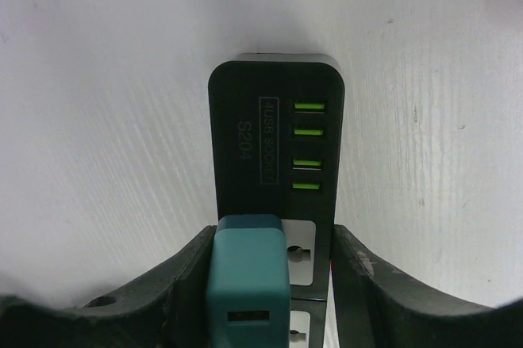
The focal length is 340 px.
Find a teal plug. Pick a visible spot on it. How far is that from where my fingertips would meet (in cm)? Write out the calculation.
Where the fingertips would meet: at (276, 232), depth ≈ 14.9 cm
Teal plug: at (248, 296), depth ≈ 10.5 cm
Forward = object depth - fingertip depth = 10.5 - 14.9 = -4.4 cm
Right of the fingertips ≈ -0.8 cm
Down from the fingertips ≈ 1.4 cm
Distance = √(forward² + right² + down²) = √((-4.4)² + (-0.8)² + 1.4²) = 4.7 cm
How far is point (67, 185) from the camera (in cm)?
17.5
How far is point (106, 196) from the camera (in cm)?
17.6
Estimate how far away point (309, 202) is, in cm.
13.5
